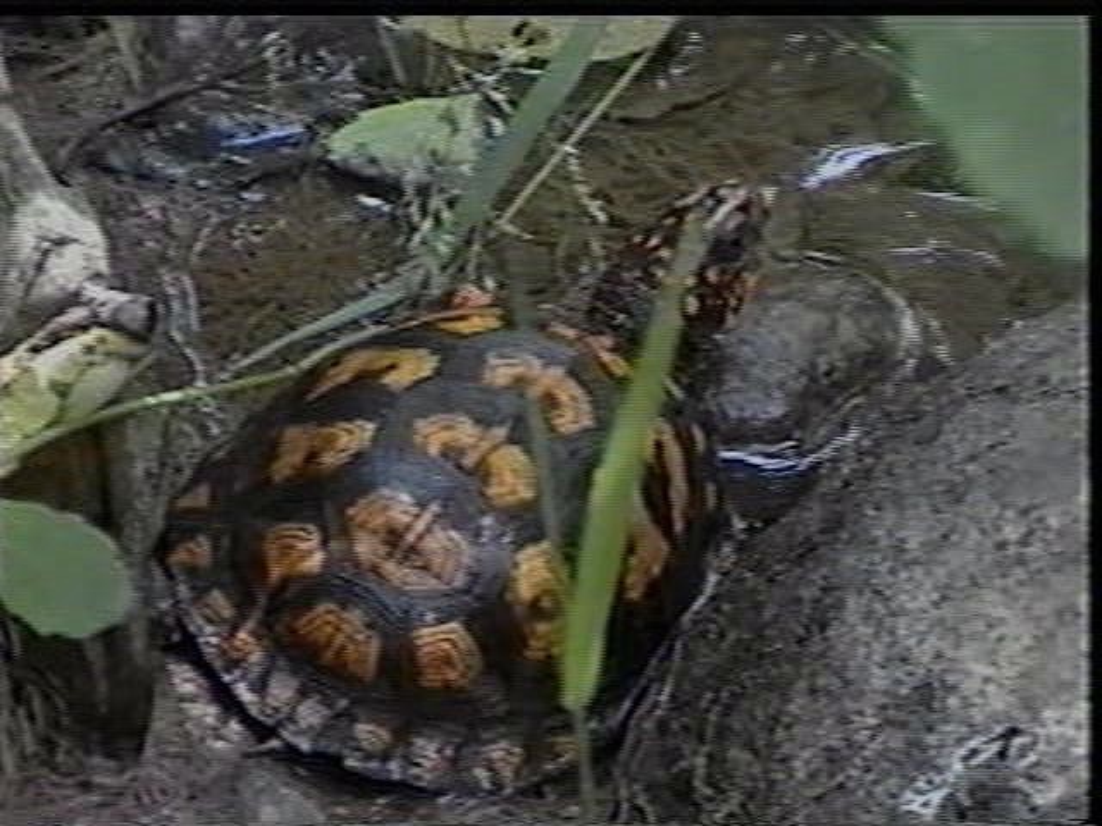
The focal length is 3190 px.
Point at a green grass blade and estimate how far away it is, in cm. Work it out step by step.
Location: (622, 482)
Edge pixels: (567, 706), (691, 217)
Span in pixels = √((691 - 567)² + (706 - 217)²) = 504 px
Physical span ≈ 10.5 cm
Distance = focal length · physical span / span in pixels = 3190 · 10.5 / 504 = 66.5 cm
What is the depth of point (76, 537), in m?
0.946
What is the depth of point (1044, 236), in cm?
57.9
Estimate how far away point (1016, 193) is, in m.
0.579
